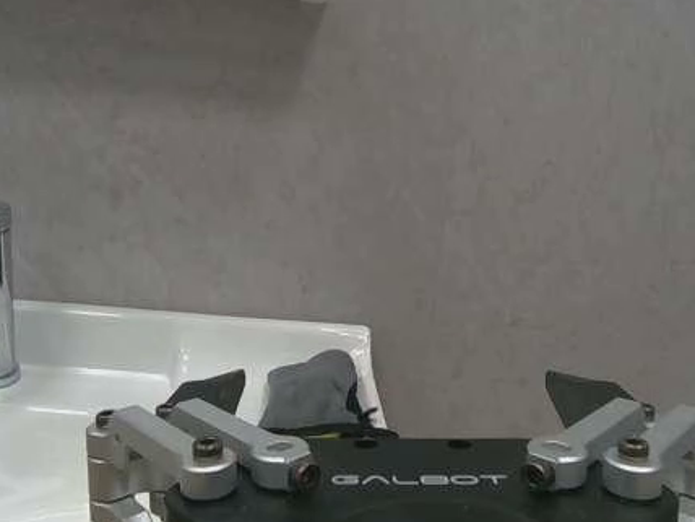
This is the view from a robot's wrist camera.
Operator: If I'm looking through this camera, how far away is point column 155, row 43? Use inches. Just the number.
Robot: 26.5
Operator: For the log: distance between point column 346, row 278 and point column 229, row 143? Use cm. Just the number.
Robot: 21.1
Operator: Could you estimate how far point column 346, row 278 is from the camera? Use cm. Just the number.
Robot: 77.3
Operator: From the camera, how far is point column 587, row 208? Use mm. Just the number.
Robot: 771
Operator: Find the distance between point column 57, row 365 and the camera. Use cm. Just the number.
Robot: 73.6
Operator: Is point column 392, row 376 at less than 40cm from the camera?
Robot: no
